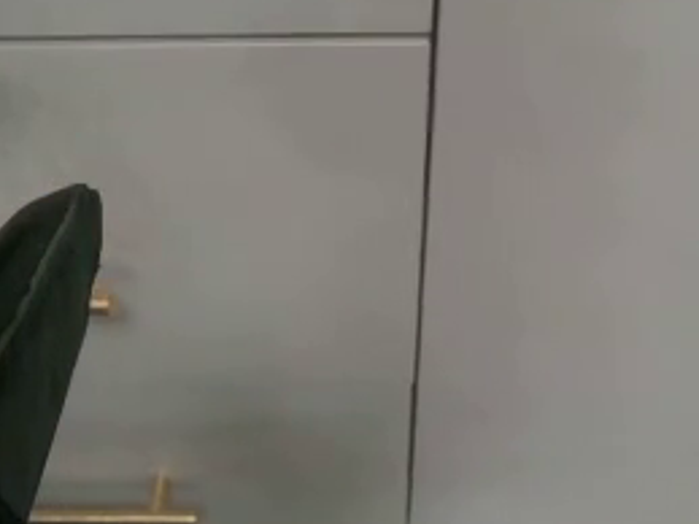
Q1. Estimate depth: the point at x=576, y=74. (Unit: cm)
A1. 31.9

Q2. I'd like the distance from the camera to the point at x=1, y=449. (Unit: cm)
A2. 8.8

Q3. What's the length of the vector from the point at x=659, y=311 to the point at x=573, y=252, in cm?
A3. 7.8

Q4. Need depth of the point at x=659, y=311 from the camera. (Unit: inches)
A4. 17.8

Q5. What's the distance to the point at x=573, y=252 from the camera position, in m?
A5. 0.409

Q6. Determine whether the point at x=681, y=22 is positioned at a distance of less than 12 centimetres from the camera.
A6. nope

